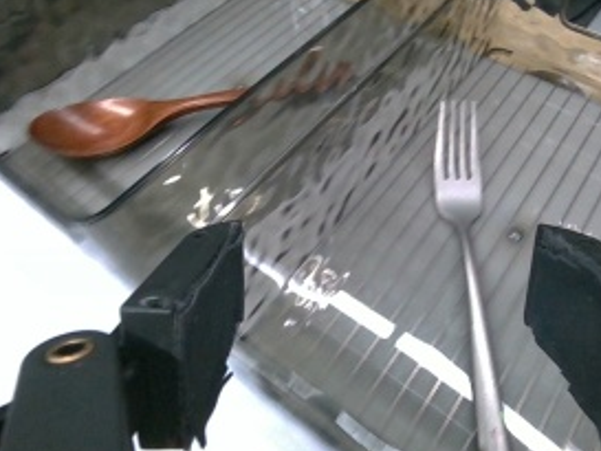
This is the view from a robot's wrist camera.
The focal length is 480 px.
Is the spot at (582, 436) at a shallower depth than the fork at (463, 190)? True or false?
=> True
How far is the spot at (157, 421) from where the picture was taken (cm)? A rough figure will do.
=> The camera is 7cm from the spot at (157, 421).
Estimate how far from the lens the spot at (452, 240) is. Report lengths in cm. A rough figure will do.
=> The camera is 23cm from the spot at (452, 240).
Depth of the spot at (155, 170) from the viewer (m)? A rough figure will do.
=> Around 0.17m.
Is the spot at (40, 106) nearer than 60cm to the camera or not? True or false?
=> True
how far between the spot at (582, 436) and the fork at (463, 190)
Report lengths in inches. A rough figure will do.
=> It comes to 5in.
